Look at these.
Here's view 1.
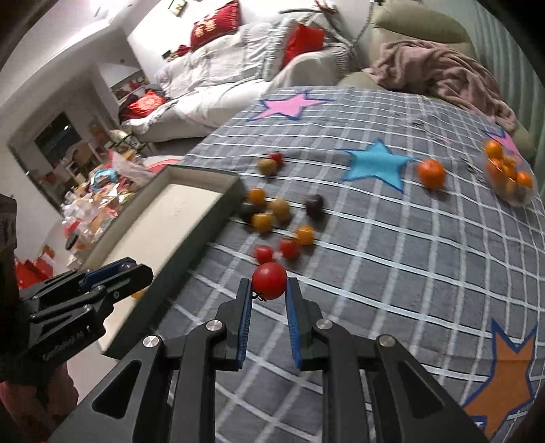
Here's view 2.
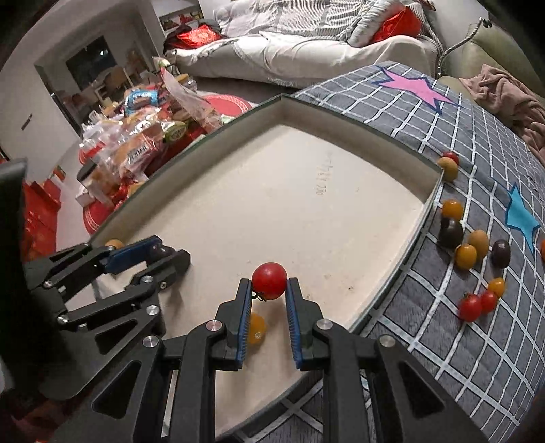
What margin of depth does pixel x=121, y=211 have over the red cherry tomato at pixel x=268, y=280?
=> 60 millimetres
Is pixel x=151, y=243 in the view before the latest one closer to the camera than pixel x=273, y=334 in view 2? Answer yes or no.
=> no
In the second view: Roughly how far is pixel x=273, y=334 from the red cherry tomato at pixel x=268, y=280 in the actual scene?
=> 44 millimetres
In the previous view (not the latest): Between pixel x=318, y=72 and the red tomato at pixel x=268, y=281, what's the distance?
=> 981 millimetres
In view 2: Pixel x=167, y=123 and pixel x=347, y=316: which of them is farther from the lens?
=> pixel x=167, y=123
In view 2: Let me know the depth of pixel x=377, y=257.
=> 140 millimetres
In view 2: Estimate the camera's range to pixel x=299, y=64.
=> 886 millimetres
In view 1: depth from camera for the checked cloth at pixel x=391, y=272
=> 167 millimetres
